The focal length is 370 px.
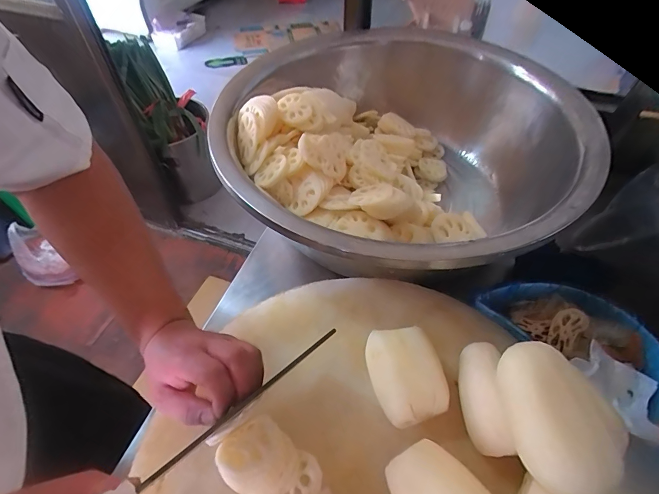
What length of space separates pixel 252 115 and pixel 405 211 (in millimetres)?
254

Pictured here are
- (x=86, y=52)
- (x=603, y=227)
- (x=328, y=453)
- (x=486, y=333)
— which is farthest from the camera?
(x=86, y=52)

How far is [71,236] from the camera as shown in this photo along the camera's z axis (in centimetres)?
38.7

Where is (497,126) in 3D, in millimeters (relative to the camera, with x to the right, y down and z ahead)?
(304, -219, 674)

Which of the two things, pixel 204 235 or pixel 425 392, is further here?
pixel 204 235

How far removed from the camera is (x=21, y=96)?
11.95 inches

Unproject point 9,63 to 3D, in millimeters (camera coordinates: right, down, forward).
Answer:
(-245, -141, 285)

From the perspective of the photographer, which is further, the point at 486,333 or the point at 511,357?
the point at 486,333

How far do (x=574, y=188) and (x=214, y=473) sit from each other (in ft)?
1.656

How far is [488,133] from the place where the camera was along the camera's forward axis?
0.703 m

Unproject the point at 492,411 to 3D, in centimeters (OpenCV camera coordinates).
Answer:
(14.8, 15.0, 34.0)

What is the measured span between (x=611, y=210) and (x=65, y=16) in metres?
1.381

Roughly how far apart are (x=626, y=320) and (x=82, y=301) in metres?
1.788

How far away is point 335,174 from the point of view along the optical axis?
1.682ft

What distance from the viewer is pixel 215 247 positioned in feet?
5.416

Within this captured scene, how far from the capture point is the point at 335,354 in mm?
445

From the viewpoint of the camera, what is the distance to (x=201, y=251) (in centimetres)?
162.8

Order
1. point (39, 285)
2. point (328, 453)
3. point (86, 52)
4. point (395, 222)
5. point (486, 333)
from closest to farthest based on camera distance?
1. point (328, 453)
2. point (486, 333)
3. point (395, 222)
4. point (86, 52)
5. point (39, 285)

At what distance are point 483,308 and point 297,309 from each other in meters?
0.229

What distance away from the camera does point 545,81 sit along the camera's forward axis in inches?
27.52

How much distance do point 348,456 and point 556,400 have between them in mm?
199

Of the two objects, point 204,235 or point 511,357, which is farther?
point 204,235

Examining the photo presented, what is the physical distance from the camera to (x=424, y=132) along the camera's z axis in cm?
74.5
